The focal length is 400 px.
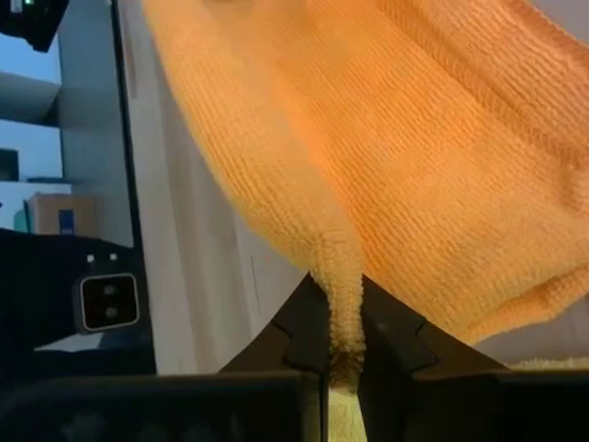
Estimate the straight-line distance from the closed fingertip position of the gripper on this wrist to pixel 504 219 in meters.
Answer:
0.057

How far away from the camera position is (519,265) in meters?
0.121

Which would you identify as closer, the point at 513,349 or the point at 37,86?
the point at 513,349

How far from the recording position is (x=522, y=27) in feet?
0.402

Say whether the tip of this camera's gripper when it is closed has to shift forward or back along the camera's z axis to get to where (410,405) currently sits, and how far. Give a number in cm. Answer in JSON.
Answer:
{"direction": "back", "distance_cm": 4.8}

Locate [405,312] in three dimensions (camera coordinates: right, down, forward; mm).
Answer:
(22, 18, 78)

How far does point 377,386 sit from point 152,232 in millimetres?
305

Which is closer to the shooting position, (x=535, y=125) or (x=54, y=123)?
(x=535, y=125)

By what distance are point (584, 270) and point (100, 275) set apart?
0.330m

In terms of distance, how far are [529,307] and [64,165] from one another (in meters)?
3.548

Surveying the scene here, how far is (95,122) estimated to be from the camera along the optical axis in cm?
260.8

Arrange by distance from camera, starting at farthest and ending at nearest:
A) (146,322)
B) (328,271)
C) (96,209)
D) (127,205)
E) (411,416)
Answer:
1. (96,209)
2. (127,205)
3. (146,322)
4. (328,271)
5. (411,416)

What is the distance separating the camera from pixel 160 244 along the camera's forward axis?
0.338 meters

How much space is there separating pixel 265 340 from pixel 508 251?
3.57 inches

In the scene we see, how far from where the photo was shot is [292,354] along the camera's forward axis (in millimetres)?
63

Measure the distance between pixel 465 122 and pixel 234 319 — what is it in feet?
0.609

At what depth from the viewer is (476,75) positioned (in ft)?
0.436

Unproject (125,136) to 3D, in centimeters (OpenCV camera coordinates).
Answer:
(-16.4, -8.2, 39.4)

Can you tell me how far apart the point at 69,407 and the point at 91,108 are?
304.3 cm

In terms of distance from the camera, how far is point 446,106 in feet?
0.456

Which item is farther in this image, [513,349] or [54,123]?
[54,123]

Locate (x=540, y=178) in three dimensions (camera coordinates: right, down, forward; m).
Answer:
(0.077, -0.013, 0.122)

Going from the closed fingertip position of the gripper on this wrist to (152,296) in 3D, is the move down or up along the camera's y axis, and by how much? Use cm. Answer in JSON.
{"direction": "down", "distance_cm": 4.6}

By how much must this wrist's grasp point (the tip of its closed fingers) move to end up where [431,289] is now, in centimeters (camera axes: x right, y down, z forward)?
(3.0, 0.3, 1.7)

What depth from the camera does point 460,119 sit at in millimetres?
135

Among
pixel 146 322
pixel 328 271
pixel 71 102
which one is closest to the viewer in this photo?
pixel 328 271

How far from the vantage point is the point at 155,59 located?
0.351 m
